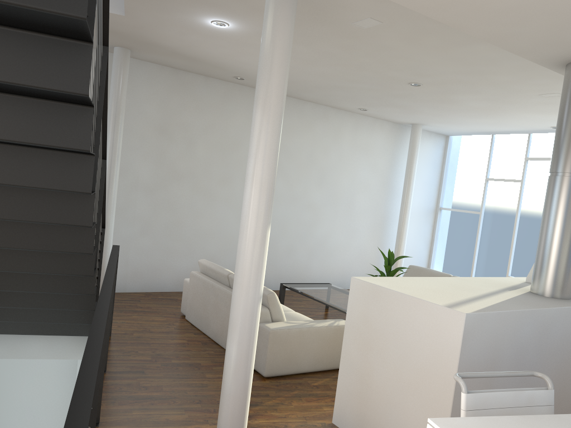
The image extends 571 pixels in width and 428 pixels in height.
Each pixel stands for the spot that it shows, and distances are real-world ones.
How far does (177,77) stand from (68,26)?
4.01m

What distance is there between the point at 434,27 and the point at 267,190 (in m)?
1.69

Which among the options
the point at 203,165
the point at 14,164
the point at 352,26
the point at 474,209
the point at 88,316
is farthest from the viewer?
the point at 474,209

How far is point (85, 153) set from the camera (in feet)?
6.60

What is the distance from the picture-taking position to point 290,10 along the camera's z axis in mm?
2263

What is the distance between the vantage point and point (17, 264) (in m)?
2.66

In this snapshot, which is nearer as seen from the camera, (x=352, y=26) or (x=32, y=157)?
(x=32, y=157)

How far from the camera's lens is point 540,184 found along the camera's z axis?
253 inches

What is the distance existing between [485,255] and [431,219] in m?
1.03

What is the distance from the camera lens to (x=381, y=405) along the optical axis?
2.50m

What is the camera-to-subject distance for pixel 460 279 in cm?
316

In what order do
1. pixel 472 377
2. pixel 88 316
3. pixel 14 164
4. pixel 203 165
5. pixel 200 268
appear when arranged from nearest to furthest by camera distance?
pixel 472 377 → pixel 14 164 → pixel 88 316 → pixel 200 268 → pixel 203 165

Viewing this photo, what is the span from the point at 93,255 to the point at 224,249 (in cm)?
306

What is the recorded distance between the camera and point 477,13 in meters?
2.31

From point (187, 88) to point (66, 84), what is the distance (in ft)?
12.9

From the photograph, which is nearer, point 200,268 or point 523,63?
point 523,63

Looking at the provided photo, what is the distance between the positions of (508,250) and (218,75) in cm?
447

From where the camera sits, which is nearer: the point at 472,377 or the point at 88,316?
the point at 472,377

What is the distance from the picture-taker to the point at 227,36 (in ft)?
12.6

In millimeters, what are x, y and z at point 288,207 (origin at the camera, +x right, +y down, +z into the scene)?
(32, -250, 6210)

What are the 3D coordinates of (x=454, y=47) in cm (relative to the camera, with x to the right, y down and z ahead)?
(118, -125, 345)

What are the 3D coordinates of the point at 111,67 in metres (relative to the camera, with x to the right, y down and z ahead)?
(-1.71, -1.57, 4.86)

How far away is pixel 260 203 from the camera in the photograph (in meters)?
2.31
